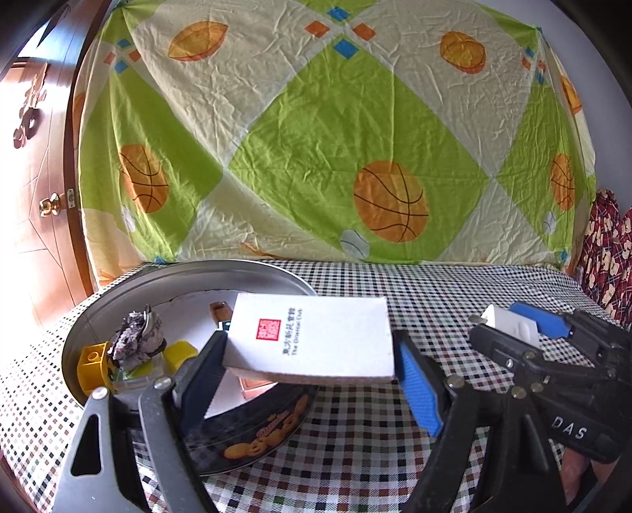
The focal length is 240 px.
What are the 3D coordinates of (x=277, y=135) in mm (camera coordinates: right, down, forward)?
(-55, -236, 376)

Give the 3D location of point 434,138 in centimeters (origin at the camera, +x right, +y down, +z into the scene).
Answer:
(23.5, -24.6, 36.0)

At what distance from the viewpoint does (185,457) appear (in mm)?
41

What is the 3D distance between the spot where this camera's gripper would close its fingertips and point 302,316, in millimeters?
26

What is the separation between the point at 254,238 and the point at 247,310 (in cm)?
37.9

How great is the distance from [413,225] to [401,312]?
0.661 feet

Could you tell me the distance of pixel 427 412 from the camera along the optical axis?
0.065 metres

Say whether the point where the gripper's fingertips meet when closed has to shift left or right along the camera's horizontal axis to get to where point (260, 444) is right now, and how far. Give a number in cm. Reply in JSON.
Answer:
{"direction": "left", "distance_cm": 3.2}

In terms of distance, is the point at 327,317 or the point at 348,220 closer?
the point at 327,317

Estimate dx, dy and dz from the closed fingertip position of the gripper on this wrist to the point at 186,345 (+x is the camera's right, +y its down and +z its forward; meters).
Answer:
(-0.118, 0.039, 0.073)

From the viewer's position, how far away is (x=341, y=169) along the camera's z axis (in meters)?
0.397

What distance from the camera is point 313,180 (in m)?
0.408

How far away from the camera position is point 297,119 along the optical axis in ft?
1.182

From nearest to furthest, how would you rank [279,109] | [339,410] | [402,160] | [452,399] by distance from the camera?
[452,399], [339,410], [279,109], [402,160]

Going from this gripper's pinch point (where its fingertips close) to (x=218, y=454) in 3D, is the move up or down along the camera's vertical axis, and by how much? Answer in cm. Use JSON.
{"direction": "down", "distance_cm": 7.8}

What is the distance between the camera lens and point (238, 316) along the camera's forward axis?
0.111 metres

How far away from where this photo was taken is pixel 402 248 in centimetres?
46.7

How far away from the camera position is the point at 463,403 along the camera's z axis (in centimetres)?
5.6

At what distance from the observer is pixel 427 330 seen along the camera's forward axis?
0.276 m

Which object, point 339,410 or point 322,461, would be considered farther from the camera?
point 339,410

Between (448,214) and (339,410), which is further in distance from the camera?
(448,214)

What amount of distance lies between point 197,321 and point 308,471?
0.223 m

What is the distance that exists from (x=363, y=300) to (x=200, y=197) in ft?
1.415

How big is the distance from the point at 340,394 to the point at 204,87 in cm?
52.9

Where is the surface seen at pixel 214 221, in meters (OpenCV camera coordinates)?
(-0.191, -0.097, 0.455)

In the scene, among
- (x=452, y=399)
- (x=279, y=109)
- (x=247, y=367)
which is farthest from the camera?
(x=279, y=109)

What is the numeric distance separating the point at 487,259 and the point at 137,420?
0.639 metres
